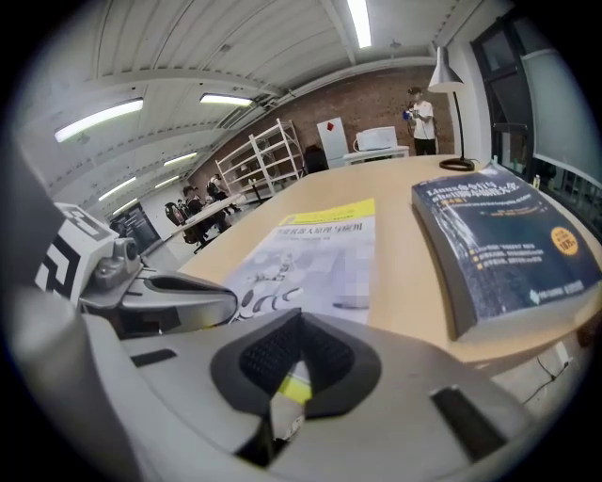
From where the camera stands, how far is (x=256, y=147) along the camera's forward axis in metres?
3.365

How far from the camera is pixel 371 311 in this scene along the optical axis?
0.111 m

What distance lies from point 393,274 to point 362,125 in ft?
12.924

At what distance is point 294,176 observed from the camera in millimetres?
4190

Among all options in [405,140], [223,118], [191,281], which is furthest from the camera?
[223,118]

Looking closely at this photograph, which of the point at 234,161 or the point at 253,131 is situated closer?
the point at 253,131

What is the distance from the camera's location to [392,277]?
129 mm

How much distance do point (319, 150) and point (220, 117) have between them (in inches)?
116.61

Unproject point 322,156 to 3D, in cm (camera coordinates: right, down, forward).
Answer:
(56.9, -210.3, 327.3)

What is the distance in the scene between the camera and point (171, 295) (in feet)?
0.298

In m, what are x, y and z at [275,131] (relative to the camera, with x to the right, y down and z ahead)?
(-0.654, -2.887, 3.210)

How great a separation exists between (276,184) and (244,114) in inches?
93.24

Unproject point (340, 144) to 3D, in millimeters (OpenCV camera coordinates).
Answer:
(860, -2029, 2632)

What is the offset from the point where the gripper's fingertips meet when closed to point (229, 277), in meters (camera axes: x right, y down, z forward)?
(-0.112, 0.010, 0.113)

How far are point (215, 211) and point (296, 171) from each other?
270.8 cm

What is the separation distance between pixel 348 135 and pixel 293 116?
5.088 feet

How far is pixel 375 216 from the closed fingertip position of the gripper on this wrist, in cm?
21.5

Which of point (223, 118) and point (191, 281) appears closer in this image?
point (191, 281)

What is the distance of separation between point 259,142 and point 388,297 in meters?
4.912

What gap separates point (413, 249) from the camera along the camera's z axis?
14.6 cm

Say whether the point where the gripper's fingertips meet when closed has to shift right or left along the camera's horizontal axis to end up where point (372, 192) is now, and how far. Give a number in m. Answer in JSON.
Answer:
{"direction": "right", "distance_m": 0.196}

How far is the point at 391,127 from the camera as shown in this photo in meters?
1.258

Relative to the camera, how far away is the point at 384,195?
30.0 centimetres

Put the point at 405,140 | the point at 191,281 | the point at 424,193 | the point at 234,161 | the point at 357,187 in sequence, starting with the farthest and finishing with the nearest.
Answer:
the point at 234,161 > the point at 405,140 > the point at 357,187 > the point at 424,193 > the point at 191,281

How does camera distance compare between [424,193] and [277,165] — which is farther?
[277,165]

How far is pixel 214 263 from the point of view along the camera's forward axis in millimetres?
284
